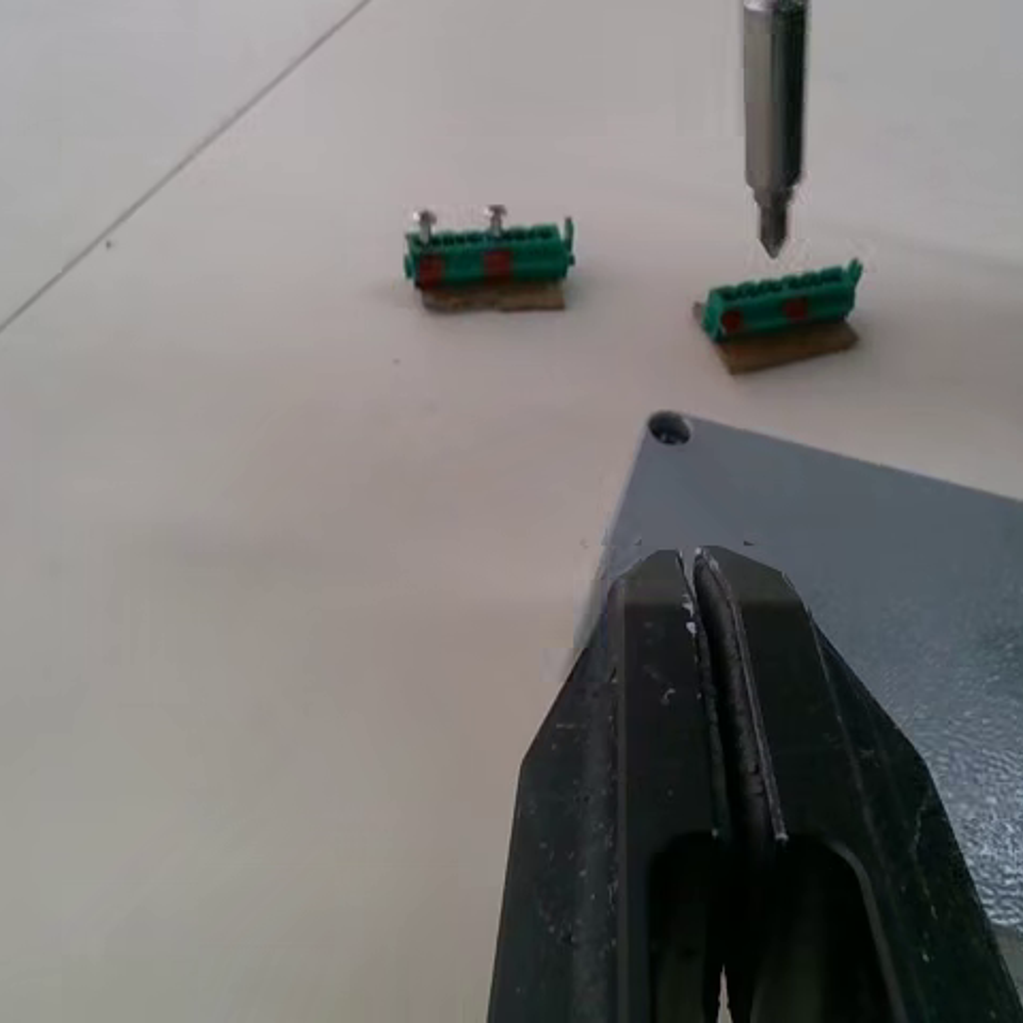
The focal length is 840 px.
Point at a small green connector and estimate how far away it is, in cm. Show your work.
Location: (757, 307)
Endpoints: (701, 319), (855, 288)
Span in pixels = √((855 - 701)² + (319 - 288)²) = 157 px
Real span ≈ 4.1 cm
Depth = focal length × real span / span in pixels = 840 × 4.1 / 157 = 21.9 cm
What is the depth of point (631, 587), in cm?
8.4
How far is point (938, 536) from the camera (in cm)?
12.4
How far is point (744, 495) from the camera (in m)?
0.123
